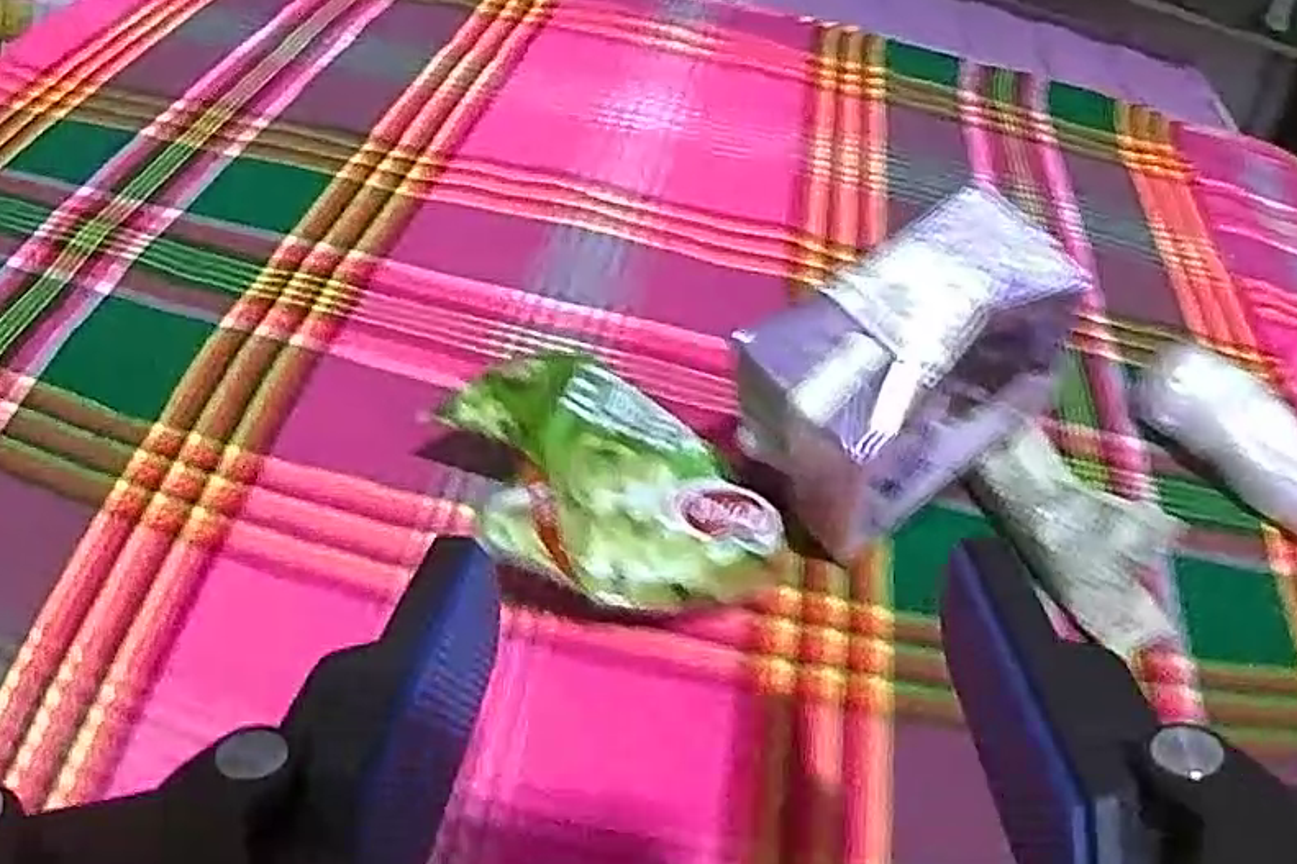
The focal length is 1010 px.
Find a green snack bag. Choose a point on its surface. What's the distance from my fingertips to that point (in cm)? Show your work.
Where the fingertips would meet: at (726, 556), depth ≈ 13.1 cm
Green snack bag: at (623, 505), depth ≈ 19.0 cm
Ahead = object depth − fingertip depth = 19.0 − 13.1 = 5.9 cm
Right of the fingertips ≈ -2.0 cm
Down from the fingertips ≈ 0.6 cm
Total distance = √(ahead² + right² + down²) = √(5.9² + (-2.0)² + 0.6²) = 6.3 cm
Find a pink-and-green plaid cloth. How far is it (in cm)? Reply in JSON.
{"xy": [31, 468], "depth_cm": 18.8}
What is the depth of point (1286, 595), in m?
0.23
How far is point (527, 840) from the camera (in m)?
0.15
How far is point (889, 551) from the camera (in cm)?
22.4
